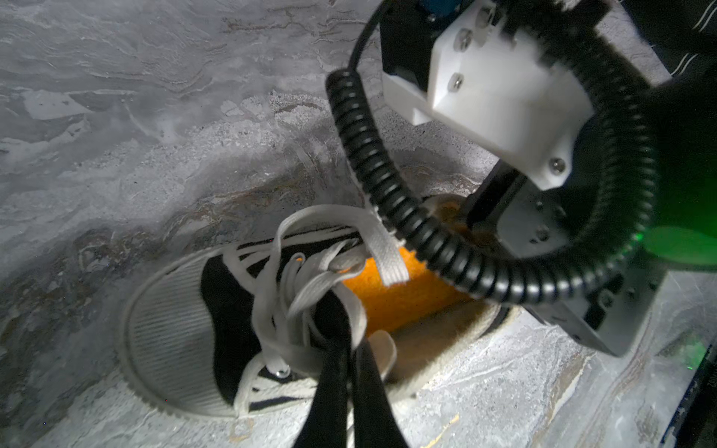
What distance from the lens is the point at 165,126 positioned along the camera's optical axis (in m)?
0.179

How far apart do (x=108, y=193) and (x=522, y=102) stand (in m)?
0.233

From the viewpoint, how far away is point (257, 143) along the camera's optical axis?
0.630ft

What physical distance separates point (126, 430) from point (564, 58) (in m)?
0.263

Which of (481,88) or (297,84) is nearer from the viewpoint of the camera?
(481,88)

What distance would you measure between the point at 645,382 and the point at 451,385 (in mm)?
206

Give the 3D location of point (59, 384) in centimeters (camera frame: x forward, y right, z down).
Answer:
(14.0, -16.3, 9.0)

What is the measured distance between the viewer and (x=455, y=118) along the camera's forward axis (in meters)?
0.099

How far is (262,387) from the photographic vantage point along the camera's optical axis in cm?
12.5

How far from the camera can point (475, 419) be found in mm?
191

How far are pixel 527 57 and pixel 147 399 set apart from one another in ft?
0.781

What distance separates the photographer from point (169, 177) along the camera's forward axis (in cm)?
17.3

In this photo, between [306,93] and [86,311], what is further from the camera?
[306,93]

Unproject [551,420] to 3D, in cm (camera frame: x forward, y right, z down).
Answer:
(20.5, 16.3, 16.0)

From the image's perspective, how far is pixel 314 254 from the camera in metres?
0.123

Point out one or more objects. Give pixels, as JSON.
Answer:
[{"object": "sneaker", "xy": [229, 305]}, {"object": "white ribbed rubber toe cap", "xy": [166, 330]}, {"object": "corrugated conduit", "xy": [372, 163]}, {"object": "insole", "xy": [403, 298]}]

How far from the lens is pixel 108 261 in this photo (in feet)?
0.511
